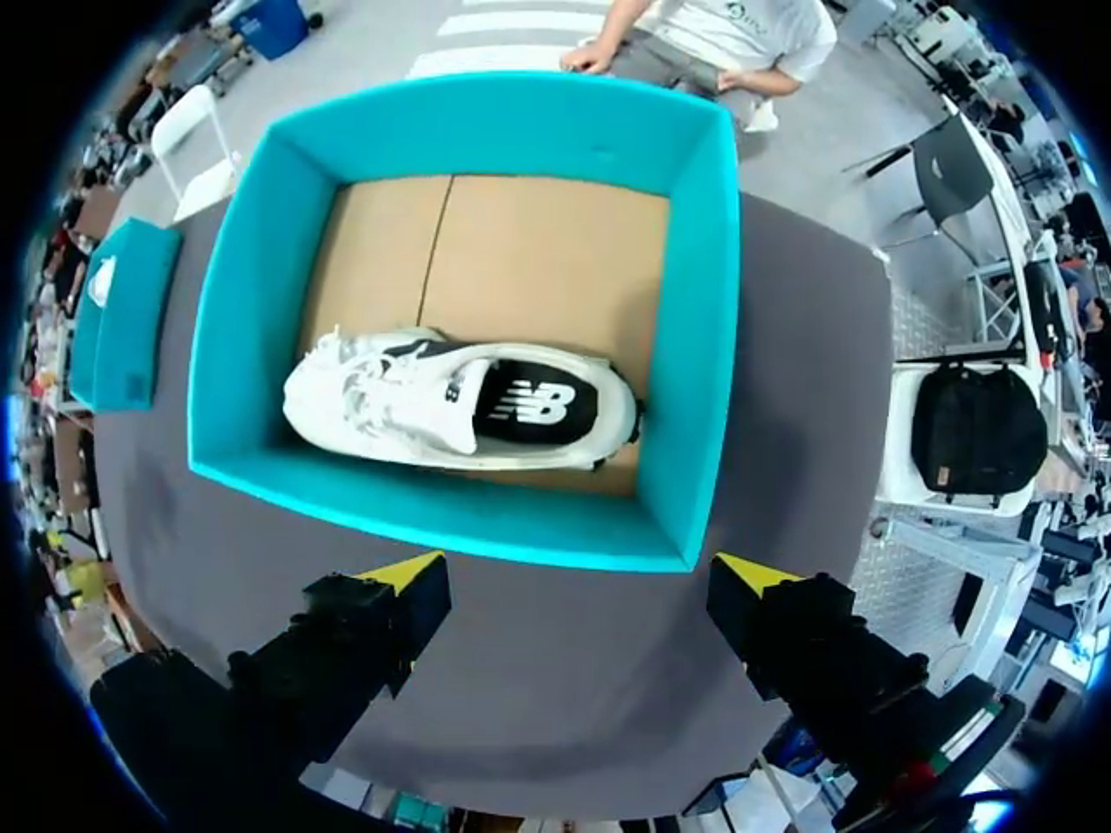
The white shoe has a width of 7.3 cm.
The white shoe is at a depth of 19.1 cm.
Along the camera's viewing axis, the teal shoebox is 21.3 cm out.
